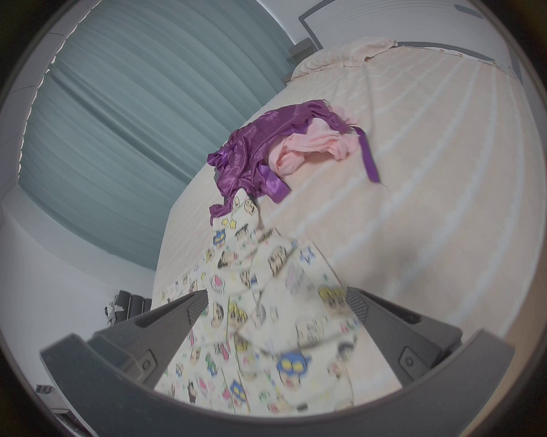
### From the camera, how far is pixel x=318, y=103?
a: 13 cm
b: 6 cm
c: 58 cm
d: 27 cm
d

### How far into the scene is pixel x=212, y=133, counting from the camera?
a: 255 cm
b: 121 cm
b

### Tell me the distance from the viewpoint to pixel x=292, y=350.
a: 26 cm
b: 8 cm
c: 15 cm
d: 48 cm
c

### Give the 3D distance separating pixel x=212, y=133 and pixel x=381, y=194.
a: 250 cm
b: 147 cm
b

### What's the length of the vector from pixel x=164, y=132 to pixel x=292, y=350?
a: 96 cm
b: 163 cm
b

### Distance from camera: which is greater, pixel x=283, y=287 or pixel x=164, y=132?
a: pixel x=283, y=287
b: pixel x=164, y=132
b

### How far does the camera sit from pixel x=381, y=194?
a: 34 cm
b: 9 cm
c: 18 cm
c

